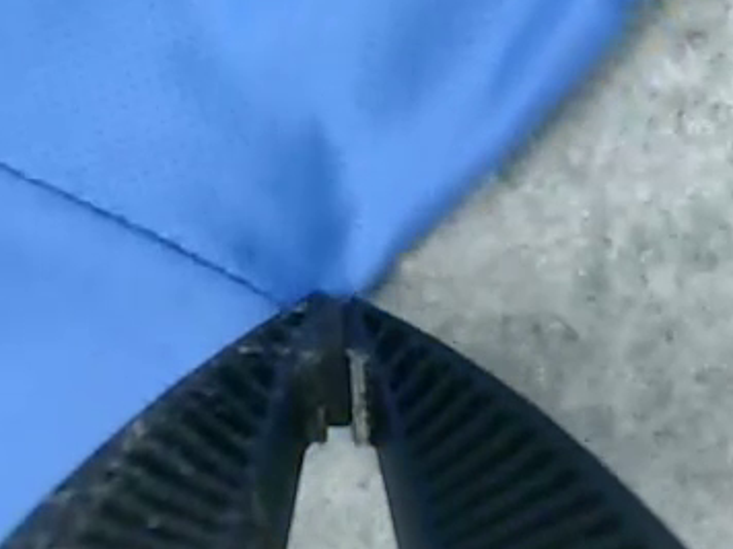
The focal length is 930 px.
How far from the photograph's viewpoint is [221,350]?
0.118 meters

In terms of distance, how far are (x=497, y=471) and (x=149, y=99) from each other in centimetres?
6.1

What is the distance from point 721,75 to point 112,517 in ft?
0.288

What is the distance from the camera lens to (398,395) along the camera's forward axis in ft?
0.371

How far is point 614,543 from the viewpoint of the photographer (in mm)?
90

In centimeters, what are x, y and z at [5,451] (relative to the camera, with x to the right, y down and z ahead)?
(-5.0, 2.4, 13.4)

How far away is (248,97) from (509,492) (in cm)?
5.7

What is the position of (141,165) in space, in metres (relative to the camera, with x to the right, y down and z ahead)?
(-0.028, -0.014, 0.118)

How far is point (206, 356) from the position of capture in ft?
0.420

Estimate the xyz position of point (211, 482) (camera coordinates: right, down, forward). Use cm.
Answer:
(-1.6, 2.1, 9.9)

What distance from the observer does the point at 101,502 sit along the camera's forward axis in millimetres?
95

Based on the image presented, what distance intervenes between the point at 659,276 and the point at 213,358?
2.37 inches

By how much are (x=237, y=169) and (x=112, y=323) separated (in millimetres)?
27

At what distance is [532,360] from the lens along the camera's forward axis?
5.15 inches

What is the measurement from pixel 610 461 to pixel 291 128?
0.220 feet

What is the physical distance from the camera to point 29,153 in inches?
4.65

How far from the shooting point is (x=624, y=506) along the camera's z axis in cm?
9.4

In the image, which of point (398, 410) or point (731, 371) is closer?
point (398, 410)

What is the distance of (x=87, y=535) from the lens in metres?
0.092
